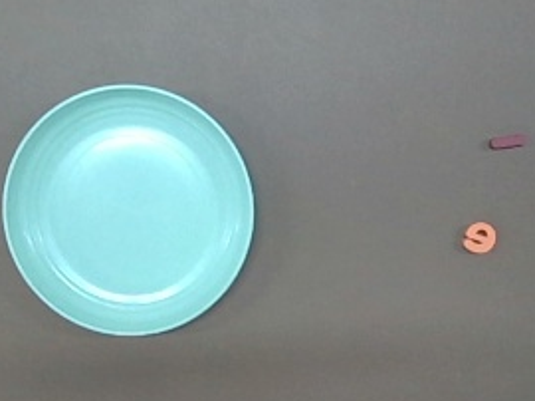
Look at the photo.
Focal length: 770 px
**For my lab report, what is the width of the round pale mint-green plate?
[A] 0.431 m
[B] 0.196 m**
B

